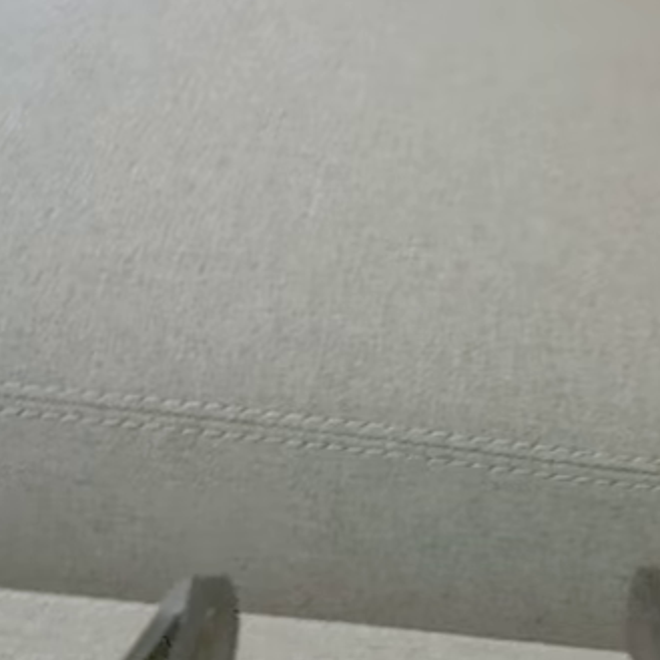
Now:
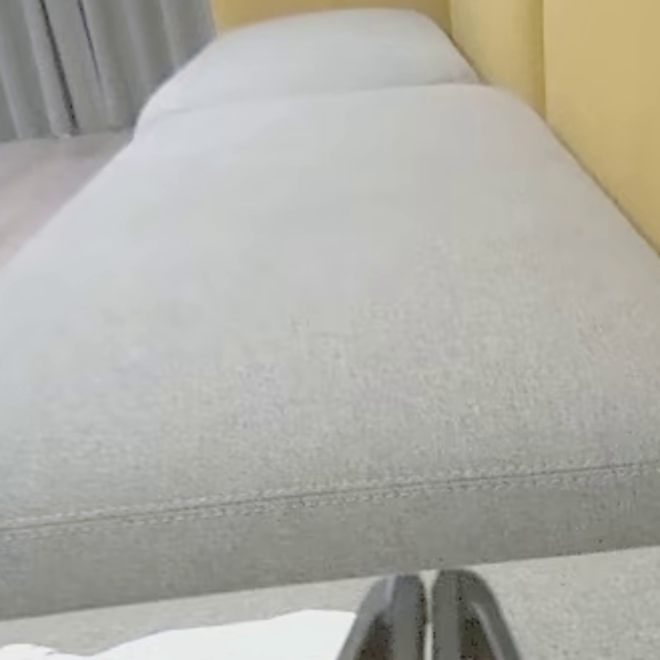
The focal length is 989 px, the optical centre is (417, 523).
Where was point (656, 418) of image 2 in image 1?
out of view
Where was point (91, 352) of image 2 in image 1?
out of view
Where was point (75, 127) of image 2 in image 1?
out of view
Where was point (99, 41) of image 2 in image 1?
out of view
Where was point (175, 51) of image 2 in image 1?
out of view
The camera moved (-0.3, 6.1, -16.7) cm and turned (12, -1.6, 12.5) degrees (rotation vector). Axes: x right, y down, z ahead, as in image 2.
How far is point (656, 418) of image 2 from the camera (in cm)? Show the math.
Same point in image 1: out of view, so can't triangulate
Depth by eye ≈ 50.7 cm
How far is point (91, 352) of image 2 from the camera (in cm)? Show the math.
Same point in image 1: out of view, so can't triangulate
Depth by eye ≈ 57.9 cm
